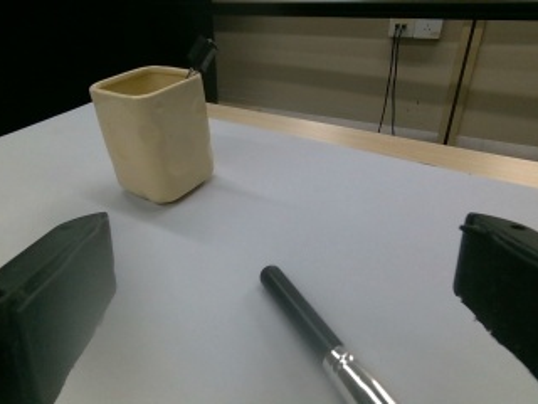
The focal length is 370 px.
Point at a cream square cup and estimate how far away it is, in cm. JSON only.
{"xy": [148, 101], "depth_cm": 29.1}
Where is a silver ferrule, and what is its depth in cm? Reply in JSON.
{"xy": [360, 388], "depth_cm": 17.8}
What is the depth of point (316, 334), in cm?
20.6
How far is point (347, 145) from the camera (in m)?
0.477
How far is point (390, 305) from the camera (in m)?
0.236
